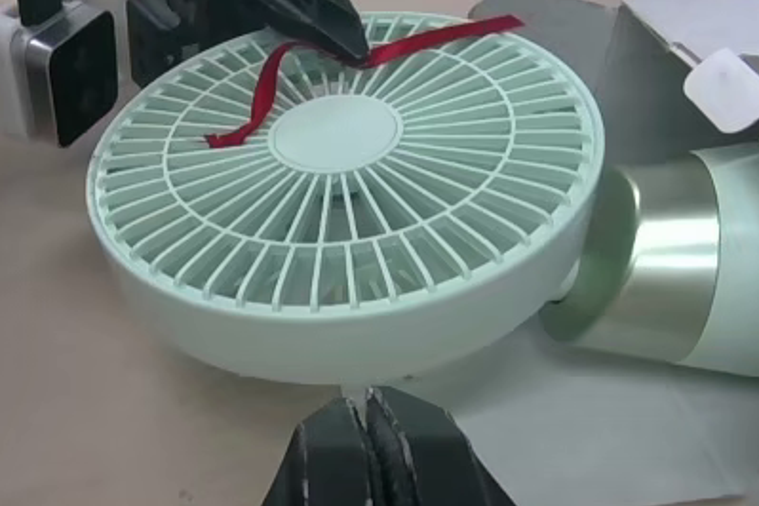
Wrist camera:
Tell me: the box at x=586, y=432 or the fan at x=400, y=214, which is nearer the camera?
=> The fan.
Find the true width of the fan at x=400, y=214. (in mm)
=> 129 mm.
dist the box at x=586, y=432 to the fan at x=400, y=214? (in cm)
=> 9.4 cm.
